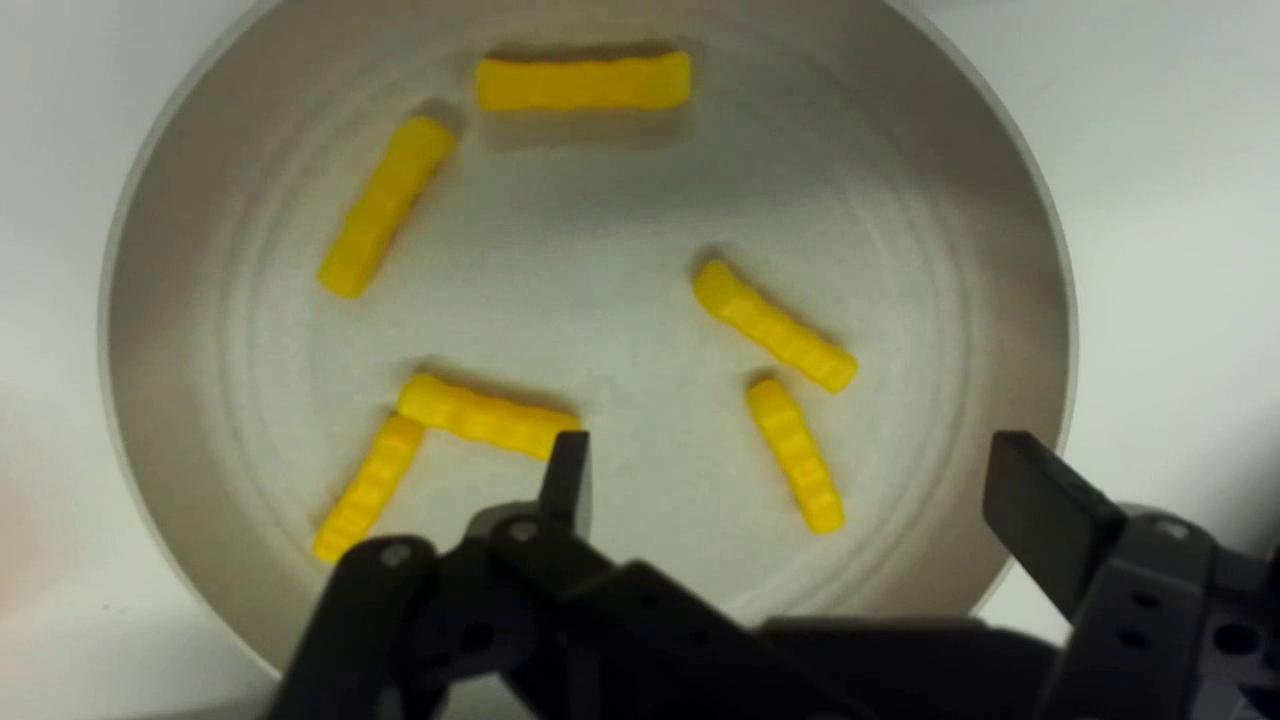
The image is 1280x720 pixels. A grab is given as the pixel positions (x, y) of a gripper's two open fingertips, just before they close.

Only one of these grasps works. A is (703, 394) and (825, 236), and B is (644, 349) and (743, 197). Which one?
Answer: A

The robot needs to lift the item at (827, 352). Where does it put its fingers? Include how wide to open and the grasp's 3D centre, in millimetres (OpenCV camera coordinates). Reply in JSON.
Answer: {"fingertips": [[735, 370], [809, 277]], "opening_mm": 34, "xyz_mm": [36, -11, 208]}

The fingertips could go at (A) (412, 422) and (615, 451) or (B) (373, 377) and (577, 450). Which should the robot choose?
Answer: B

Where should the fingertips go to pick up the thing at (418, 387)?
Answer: [[470, 458], [492, 357]]

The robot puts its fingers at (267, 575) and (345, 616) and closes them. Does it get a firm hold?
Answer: No

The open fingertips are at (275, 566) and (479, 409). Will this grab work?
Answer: No

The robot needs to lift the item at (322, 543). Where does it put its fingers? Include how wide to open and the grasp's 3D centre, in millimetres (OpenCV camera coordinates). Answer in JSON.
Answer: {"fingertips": [[318, 461], [421, 514]], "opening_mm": 34, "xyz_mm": [-84, 38, 225]}

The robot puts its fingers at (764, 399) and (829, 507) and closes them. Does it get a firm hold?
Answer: No

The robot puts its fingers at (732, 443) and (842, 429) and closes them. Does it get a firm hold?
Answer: Yes

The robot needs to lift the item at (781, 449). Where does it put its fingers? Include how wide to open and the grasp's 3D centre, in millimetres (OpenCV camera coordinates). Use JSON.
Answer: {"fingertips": [[743, 474], [849, 429]], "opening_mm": 35, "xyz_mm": [46, 27, 223]}

